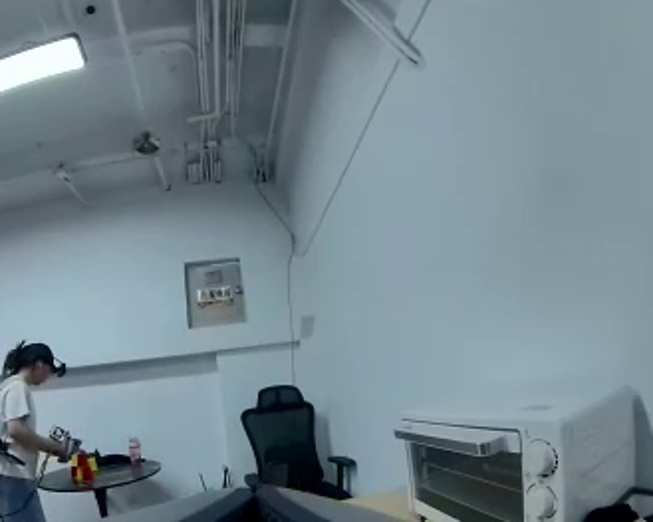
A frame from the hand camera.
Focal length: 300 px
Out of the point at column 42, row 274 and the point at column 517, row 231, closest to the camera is the point at column 517, row 231.
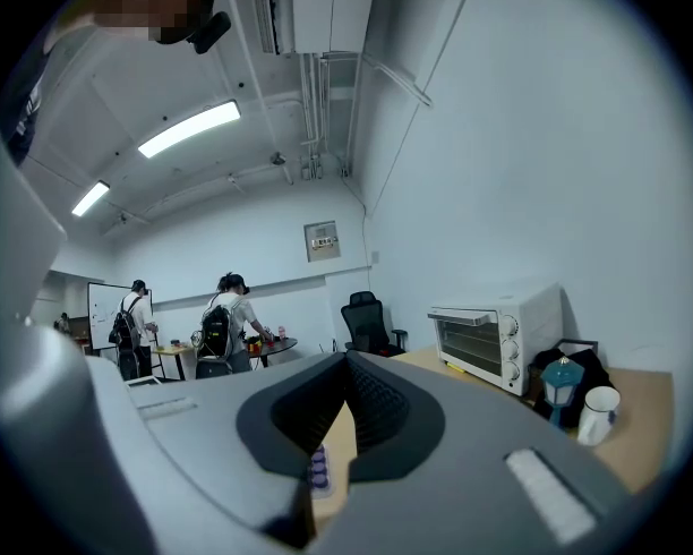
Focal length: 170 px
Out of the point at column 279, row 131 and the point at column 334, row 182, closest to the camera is the point at column 279, row 131.
